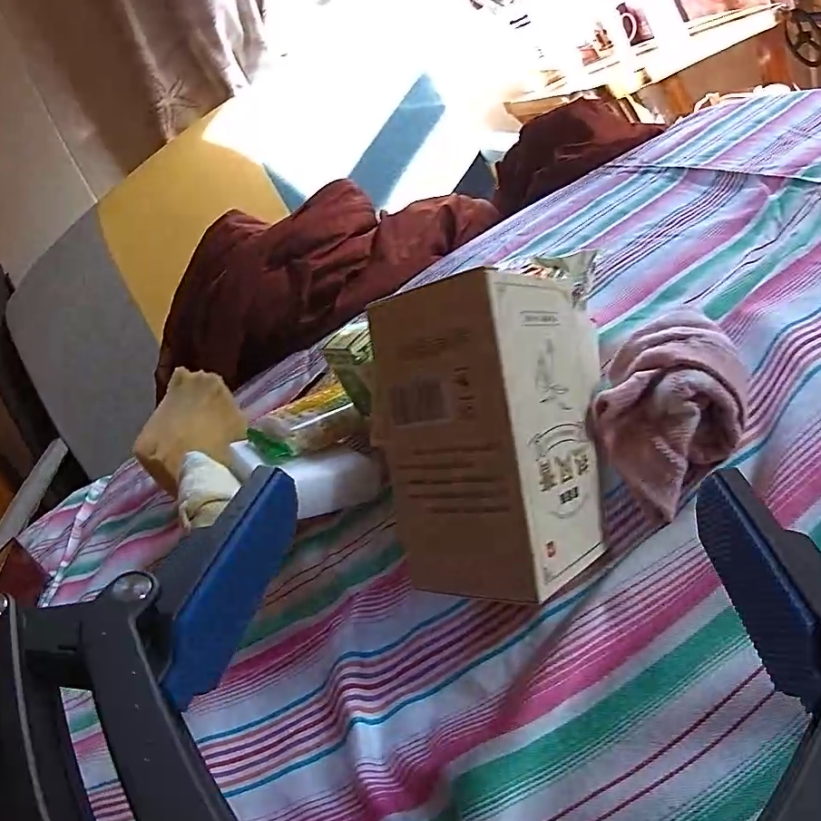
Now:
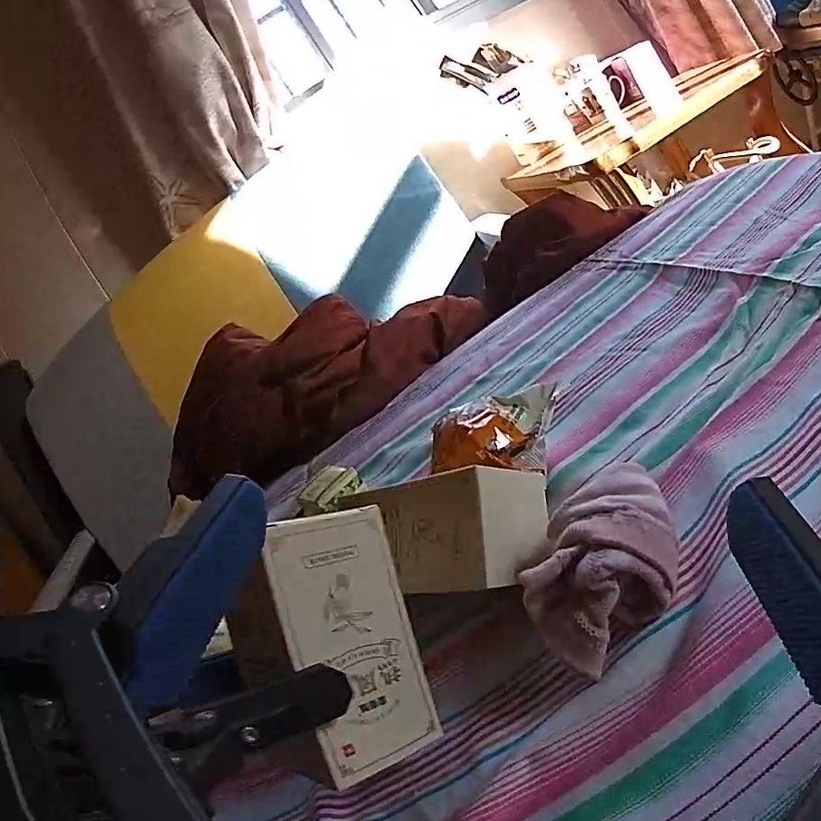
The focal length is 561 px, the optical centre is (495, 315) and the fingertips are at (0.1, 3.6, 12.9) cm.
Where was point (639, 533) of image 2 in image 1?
[717, 358]
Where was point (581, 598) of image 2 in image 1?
[659, 424]
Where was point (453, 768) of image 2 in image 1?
[508, 630]
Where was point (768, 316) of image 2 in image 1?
[800, 211]
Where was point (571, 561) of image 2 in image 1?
[651, 382]
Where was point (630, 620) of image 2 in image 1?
[701, 458]
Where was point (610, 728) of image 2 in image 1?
[697, 565]
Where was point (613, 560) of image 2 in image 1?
[696, 379]
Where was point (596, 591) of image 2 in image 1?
[675, 416]
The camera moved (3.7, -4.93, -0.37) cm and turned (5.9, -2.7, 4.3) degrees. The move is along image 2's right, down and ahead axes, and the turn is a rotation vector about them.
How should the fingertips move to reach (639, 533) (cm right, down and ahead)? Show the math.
Same point in image 1: (717, 358)
Lens distortion: too large to triangulate
Depth ≈ 18.2 cm
Right of the camera ≈ 5.1 cm
Down from the camera ≈ 7.7 cm
From the fingertips = (right, down, depth) − fingertips = (5.1, 7.7, 18.2) − (0.1, 3.6, 12.9) = (5.0, 4.1, 5.3) cm
Would closing now pinch that exact spot? no
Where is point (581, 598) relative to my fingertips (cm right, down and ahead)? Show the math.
Same point in image 1: (659, 424)
Lens distortion: too large to triangulate
Depth ≈ 17.6 cm
Right of the camera ≈ 3.0 cm
Down from the camera ≈ 9.9 cm
From the fingertips = (right, down, depth) − fingertips = (3.0, 9.9, 17.6) − (0.1, 3.6, 12.9) = (2.9, 6.3, 4.7) cm
Would closing now pinch that exact spot? no
